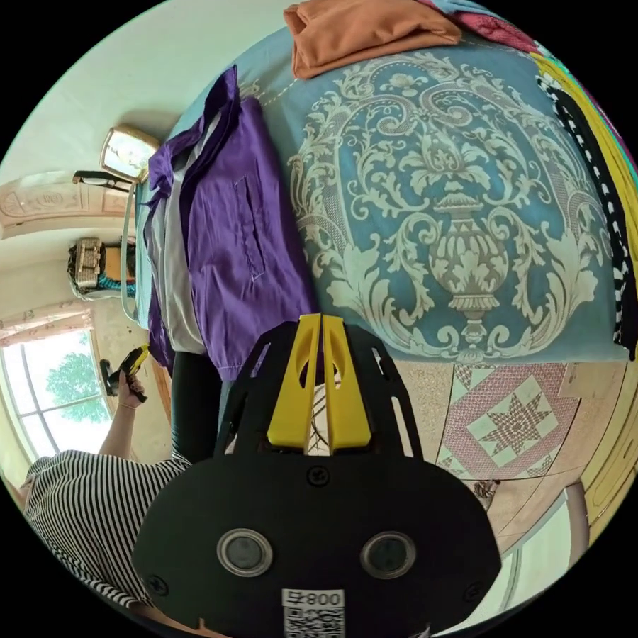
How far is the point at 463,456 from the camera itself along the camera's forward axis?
0.653 m

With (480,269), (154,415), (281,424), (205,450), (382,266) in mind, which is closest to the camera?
(281,424)

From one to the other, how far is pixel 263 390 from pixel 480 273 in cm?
19.3

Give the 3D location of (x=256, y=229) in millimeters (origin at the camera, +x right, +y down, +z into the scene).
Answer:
(-93, -134, 275)

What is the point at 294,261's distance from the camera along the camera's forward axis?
9.64 inches

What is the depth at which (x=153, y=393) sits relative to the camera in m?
2.453

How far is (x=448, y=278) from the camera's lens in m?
0.160

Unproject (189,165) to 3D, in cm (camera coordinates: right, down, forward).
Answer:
(-36.7, -43.8, 39.7)

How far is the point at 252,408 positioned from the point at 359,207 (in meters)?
0.218

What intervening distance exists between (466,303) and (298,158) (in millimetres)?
286

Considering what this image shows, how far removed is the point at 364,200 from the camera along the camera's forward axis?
196 millimetres

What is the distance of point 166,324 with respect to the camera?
469mm

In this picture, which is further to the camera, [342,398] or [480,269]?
[480,269]

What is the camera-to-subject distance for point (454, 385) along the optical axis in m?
0.678

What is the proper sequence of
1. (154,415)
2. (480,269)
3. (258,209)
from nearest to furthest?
(480,269) → (258,209) → (154,415)

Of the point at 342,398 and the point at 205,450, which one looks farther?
the point at 205,450

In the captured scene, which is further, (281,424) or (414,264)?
(414,264)

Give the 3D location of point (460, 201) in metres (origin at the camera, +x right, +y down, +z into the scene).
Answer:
(0.136, -0.114, 0.144)

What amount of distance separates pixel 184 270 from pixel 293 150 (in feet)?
1.205

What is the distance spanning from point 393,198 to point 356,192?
1.79 inches

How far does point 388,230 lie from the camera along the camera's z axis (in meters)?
0.187

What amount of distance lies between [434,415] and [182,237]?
43.95 inches

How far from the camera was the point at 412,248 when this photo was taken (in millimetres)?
175
